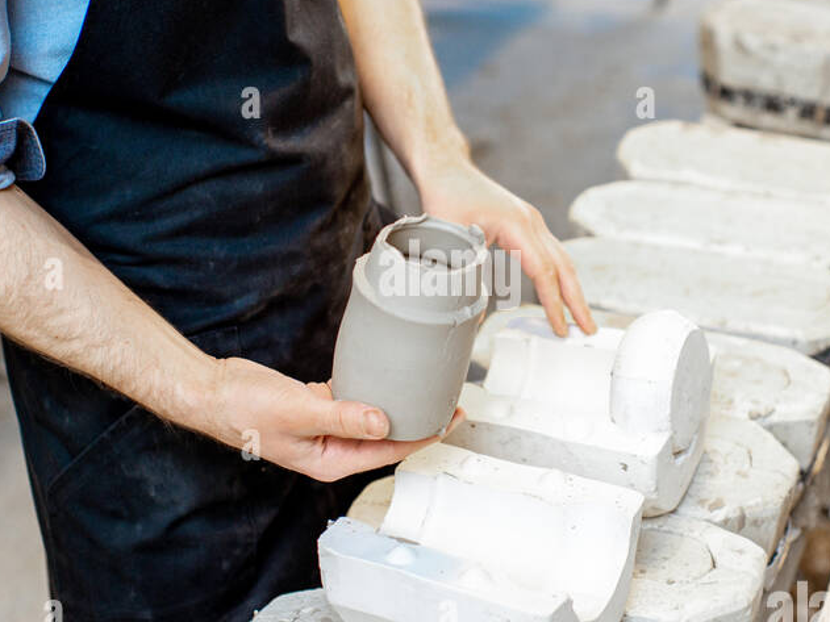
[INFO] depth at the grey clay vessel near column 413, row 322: 149.8 centimetres
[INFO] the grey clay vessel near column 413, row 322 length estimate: 15.2 centimetres
